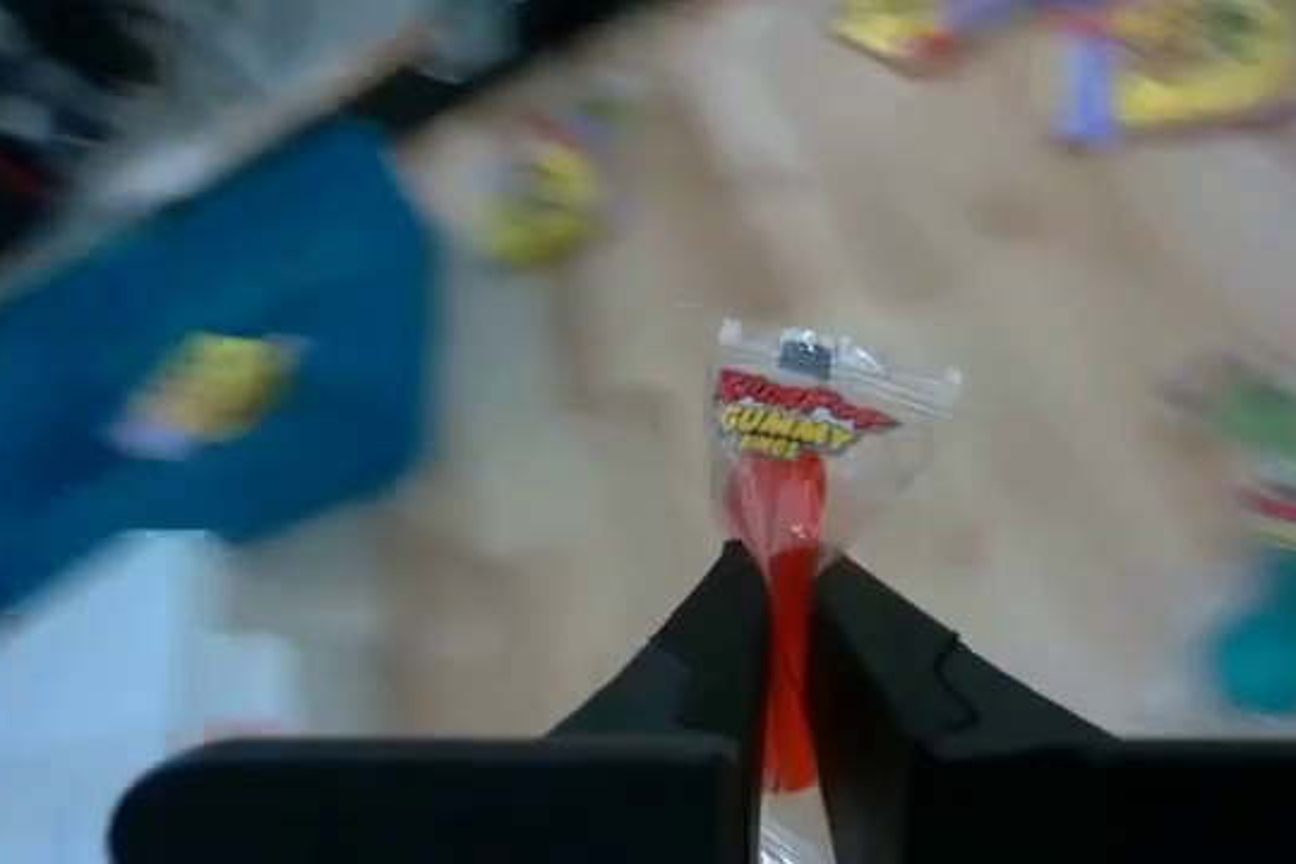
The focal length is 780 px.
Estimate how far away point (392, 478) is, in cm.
33.4
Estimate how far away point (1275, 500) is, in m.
0.203
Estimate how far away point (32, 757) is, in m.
0.288
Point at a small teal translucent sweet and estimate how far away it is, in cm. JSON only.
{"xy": [1270, 644], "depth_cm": 18.5}
